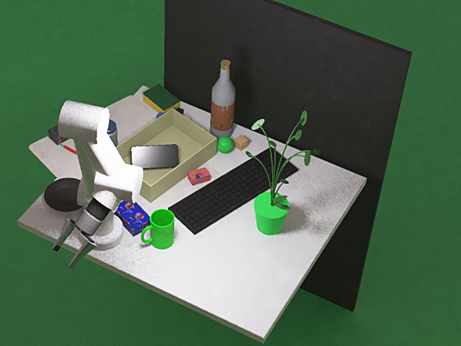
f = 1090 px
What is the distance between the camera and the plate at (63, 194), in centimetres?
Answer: Estimated at 339 cm.
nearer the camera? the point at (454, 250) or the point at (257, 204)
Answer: It looks like the point at (257, 204) is nearer.
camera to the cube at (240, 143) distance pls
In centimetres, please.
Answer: Depth: 355 cm.
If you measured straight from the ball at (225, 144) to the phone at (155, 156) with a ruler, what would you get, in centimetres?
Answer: approx 23 cm
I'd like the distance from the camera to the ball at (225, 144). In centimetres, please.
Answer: I'd estimate 351 cm.
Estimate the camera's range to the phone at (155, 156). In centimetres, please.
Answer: It's 345 cm away.
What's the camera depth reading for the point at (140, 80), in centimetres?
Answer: Its depth is about 514 cm.
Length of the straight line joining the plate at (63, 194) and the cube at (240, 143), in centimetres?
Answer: Straight line: 60 cm.
